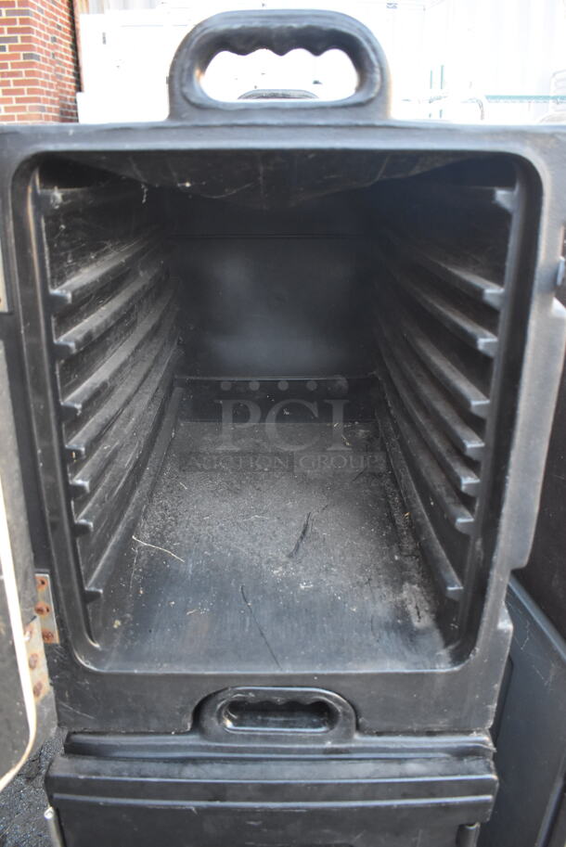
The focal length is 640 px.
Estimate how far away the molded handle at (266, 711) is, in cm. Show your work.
Edge pixels: (197, 713), (356, 715)
Physical size ~ 15.1 cm
Size in the image = sqrt((356 - 197)**2 + (715 - 713)**2) = 159 px
Distance from the camera = focal length * physical size / size in the image = 640 * 15.1 / 159 = 60.8 cm
